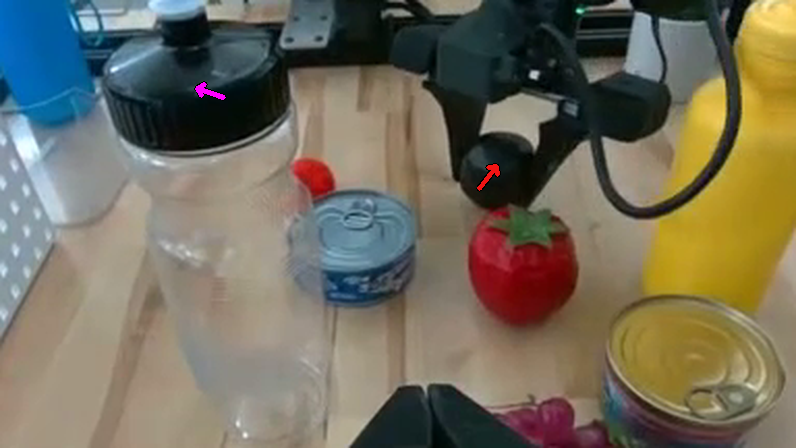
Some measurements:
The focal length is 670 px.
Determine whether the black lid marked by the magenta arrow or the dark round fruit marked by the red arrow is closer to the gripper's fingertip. The black lid
